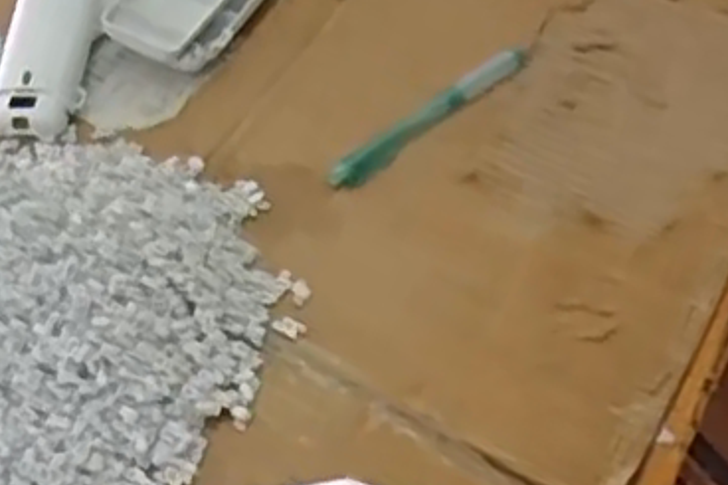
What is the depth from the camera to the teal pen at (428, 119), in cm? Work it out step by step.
Opposite edges: (331, 185), (528, 52)
Physical size across the line of sight ≈ 11.9 cm
Size in pixels = √((528 - 331)² + (185 - 52)²) = 238 px
Focal length ≈ 1160 px
Distance from the camera = focal length × physical size / size in pixels = 1160 × 11.9 / 238 = 58.0 cm
